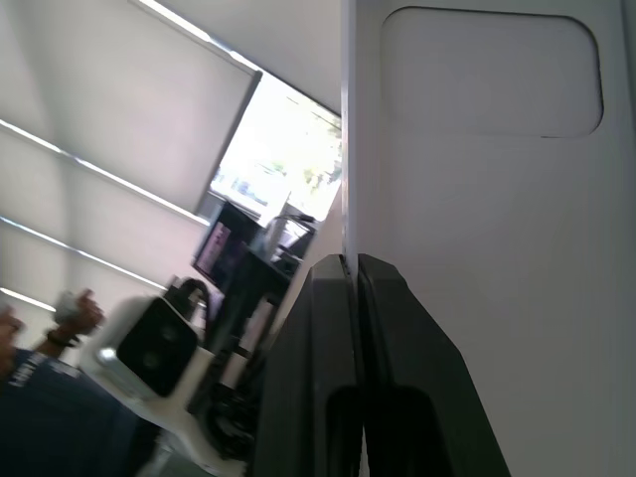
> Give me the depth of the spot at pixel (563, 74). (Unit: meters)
about 0.124 m
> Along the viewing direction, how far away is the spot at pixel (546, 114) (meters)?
about 0.122 m
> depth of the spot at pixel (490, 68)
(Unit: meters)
about 0.121 m
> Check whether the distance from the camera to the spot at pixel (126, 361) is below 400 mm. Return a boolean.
true
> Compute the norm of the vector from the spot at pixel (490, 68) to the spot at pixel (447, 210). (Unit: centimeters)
about 4.8 cm
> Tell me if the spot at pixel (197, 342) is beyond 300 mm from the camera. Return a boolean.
false
